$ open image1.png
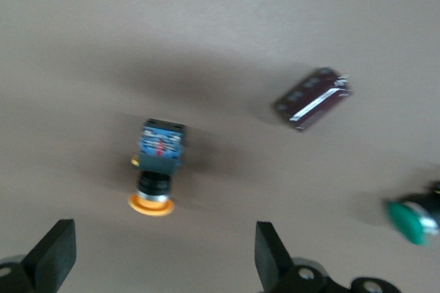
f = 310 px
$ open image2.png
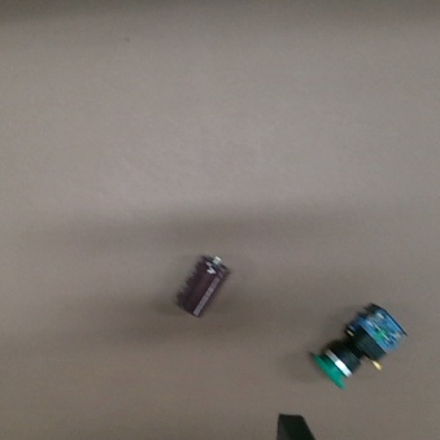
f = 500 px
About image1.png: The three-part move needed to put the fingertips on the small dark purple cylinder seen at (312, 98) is eleven centimetres to the right, six centimetres up and eight centimetres forward.
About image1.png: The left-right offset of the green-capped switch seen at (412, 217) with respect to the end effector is twenty centimetres to the right.
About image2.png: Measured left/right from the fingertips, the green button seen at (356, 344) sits eighteen centimetres to the right.
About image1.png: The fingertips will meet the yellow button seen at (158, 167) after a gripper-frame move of one centimetre to the left, one centimetre up and nine centimetres forward.
